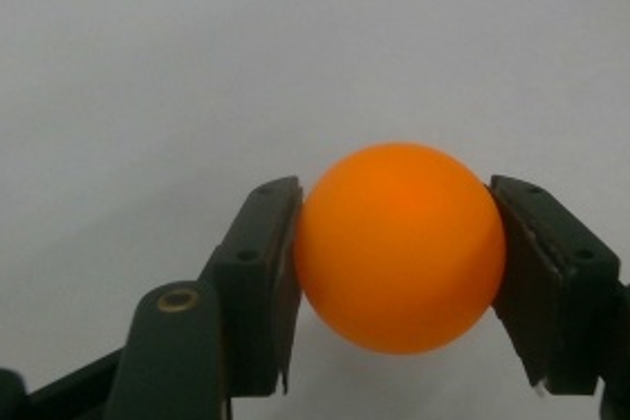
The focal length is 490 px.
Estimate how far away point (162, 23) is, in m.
0.187
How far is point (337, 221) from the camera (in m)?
0.073
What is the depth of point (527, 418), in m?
0.146
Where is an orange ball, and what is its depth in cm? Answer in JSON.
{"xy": [402, 236], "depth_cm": 6.9}
